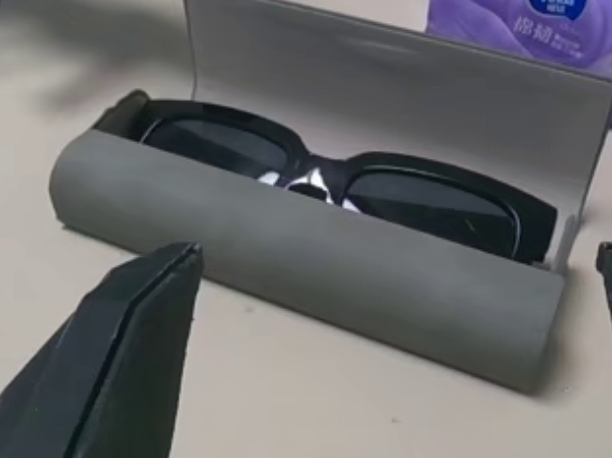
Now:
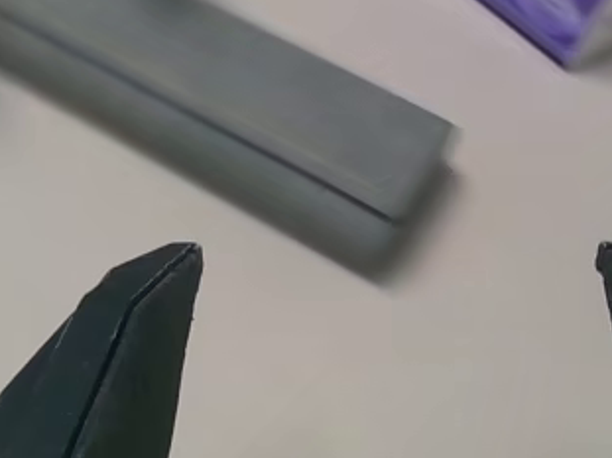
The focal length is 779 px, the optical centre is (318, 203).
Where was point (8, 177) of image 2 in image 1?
hidden
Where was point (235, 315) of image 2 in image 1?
[378, 450]
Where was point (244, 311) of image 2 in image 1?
[388, 444]
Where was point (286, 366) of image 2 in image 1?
out of view
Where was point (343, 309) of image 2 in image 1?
[500, 427]
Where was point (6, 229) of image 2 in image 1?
hidden
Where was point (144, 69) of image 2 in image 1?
[230, 192]
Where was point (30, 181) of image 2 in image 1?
hidden
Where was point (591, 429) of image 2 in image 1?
out of view
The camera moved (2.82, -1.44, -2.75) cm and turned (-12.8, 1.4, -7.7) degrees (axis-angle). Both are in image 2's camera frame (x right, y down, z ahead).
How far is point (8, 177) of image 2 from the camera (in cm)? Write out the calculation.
Match in image 1: hidden, so can't triangulate
Depth by eye ≈ 23.9 cm
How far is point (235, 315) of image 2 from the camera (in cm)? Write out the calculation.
Match in image 1: (378, 450)
Lens distortion: small
Corrected for the turn = (378, 450) rotated by (12.8, -1.4, 7.7) degrees = (336, 273)
Parallax in x = 336 - 235 = 101 px
Pixels from centre = 336 - 318 = 18 px
Depth = (focal length * move right - pixels from centre * move ahead) / parallax = (779 * 2.82 - 18 * (-2.75)) / 101 = (2196.78 - (-49.5)) / 101 = 2246.28 / 101 = 22.2 cm
